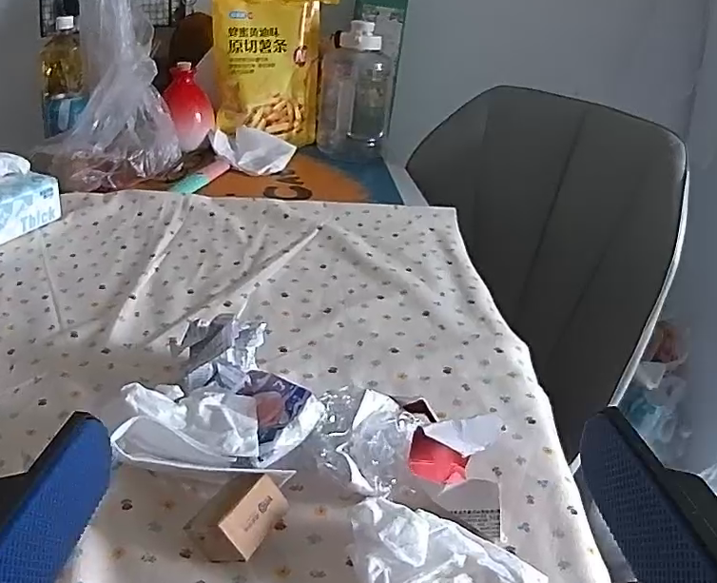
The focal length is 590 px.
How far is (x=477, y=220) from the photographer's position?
933 mm

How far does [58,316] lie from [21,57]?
88.4 cm

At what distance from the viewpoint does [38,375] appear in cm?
39.1

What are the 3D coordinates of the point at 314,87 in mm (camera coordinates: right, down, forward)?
(-74, -342, 944)

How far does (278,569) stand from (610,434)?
9.26 inches

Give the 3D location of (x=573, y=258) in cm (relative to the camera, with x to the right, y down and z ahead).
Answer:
(32.7, -4.7, 84.7)

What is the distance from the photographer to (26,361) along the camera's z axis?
0.400 metres

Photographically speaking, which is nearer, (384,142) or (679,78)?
(384,142)

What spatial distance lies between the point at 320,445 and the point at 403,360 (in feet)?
0.521

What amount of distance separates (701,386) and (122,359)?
123.2 cm

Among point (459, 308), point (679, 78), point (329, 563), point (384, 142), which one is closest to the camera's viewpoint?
point (329, 563)

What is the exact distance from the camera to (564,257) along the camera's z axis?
33.96 inches

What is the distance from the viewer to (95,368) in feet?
1.334

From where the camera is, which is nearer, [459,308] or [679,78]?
[459,308]

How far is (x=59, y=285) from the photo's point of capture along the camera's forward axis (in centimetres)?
50.7

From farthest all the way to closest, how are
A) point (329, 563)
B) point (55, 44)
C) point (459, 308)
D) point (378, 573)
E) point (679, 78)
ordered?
point (679, 78), point (55, 44), point (459, 308), point (329, 563), point (378, 573)

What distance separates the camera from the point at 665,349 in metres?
1.238

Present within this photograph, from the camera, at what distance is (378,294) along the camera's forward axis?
556 mm

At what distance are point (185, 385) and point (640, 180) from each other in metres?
0.685

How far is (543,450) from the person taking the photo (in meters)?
0.384

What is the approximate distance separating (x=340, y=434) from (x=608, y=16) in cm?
114.0

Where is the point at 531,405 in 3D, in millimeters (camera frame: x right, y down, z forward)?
(132, 88, 428)
